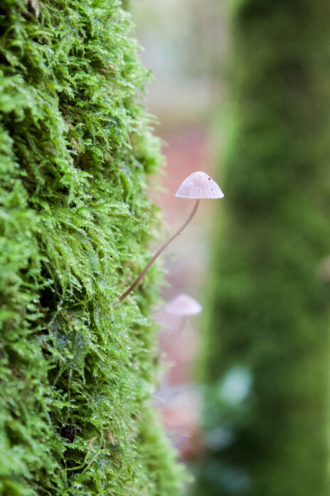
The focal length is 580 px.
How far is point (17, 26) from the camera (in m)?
0.095
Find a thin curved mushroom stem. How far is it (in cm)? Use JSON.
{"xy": [160, 251], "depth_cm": 12.0}
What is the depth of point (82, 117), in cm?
10.8
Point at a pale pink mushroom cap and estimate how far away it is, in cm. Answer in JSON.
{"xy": [199, 187], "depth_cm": 12.3}
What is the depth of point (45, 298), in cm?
10.1
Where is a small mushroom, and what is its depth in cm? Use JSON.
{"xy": [185, 190], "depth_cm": 12.3}
